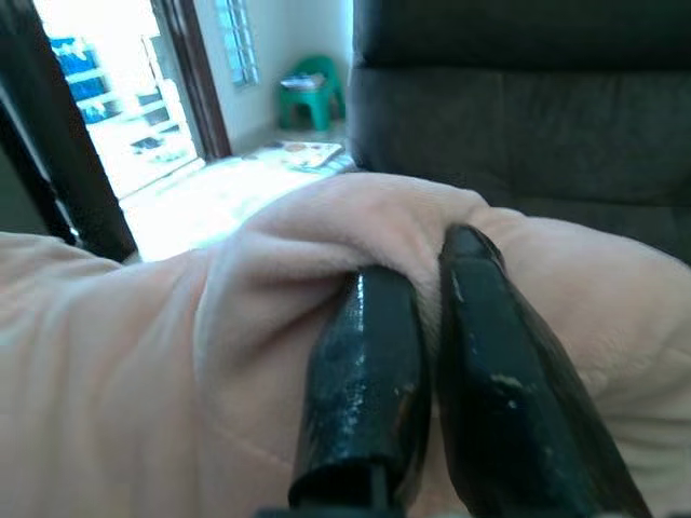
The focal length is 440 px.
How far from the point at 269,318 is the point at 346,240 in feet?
0.068

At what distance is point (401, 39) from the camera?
75.1 cm

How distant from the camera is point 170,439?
9.5 centimetres

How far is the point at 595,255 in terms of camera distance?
9.2 centimetres

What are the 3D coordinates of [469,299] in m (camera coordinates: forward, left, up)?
(0.065, -0.019, -0.007)

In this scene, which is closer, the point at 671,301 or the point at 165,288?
the point at 671,301

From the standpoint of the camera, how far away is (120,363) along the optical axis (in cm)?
11.2

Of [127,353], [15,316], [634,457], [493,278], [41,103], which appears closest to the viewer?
[493,278]

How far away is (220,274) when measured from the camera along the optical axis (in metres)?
0.091

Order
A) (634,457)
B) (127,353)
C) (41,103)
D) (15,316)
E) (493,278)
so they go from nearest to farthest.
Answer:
(493,278) < (634,457) < (127,353) < (15,316) < (41,103)

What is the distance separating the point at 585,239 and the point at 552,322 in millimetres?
28

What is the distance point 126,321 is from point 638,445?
12.9cm

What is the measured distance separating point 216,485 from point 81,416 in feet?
0.158

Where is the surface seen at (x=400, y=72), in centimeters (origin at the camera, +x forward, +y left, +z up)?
(77.2, -10.0, 31.7)

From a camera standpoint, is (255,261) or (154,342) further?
(154,342)

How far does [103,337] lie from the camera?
0.393ft

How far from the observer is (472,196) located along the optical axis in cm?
10.9

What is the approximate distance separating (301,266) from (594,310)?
5.7 centimetres

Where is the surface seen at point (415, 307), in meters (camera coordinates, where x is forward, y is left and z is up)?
(0.069, -0.011, -0.009)

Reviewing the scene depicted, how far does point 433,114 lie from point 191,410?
2.390ft

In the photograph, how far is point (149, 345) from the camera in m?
0.110

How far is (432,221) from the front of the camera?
0.088 metres

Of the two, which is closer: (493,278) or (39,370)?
(493,278)
